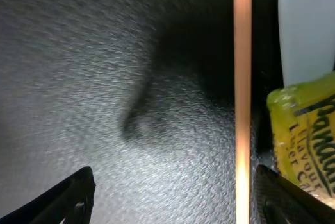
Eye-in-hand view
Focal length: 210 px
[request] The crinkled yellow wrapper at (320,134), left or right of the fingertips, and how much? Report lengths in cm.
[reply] right 5.4 cm
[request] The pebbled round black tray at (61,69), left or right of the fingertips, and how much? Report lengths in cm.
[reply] left 6.0 cm
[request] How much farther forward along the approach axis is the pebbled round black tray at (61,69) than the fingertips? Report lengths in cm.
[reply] about 3.5 cm
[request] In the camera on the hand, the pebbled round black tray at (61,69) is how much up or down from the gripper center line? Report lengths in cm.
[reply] up 4.4 cm
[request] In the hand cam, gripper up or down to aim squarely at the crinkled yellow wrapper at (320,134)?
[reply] up
